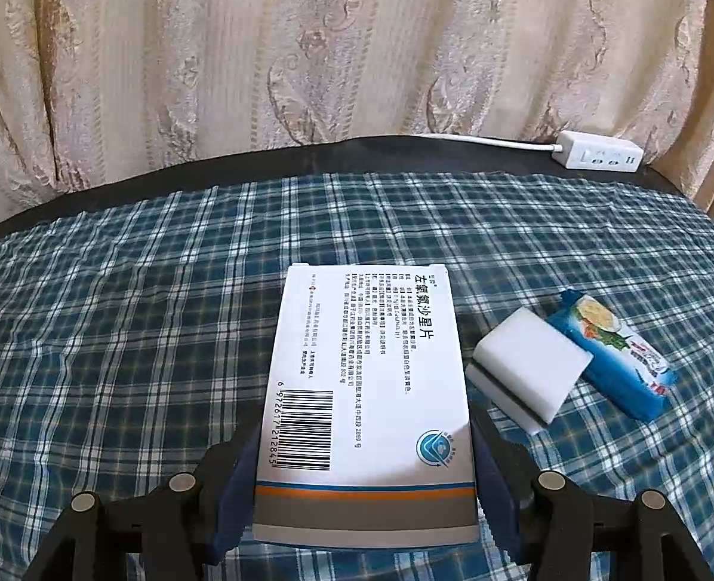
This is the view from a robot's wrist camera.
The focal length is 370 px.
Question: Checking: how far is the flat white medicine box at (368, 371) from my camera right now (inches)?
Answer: About 4.5 inches.

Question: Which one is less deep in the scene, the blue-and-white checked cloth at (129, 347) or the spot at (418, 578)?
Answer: The spot at (418, 578).

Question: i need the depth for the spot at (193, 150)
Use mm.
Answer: About 353 millimeters.

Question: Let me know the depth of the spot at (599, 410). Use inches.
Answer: About 6.5 inches.

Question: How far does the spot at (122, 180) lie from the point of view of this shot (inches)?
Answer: About 13.8 inches.

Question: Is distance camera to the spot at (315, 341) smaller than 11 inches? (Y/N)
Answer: Y.

